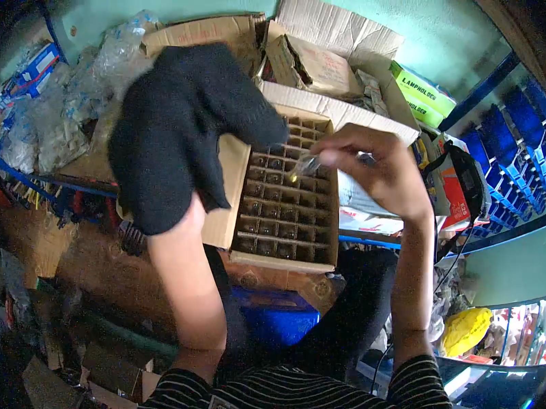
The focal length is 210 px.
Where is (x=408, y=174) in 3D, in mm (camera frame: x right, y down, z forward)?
(137, -31, 178)

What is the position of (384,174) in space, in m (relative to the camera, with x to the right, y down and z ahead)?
(0.109, -0.030, 0.184)

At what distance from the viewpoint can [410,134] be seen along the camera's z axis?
0.345 meters

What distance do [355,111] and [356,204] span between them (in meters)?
0.168

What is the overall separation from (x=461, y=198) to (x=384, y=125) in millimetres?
297

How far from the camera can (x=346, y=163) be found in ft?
0.655

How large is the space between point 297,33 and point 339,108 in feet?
0.983

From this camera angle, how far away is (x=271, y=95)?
1.098ft

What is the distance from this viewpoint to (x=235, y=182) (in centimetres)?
26.9

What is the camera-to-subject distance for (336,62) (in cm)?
39.2

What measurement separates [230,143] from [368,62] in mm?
487

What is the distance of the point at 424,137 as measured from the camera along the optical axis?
47.5cm

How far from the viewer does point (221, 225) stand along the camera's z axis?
0.790 feet

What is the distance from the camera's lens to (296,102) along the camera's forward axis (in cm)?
34.1

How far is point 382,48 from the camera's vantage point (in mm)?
393

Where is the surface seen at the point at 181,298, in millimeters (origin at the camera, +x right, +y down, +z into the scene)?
(-94, 96, 186)
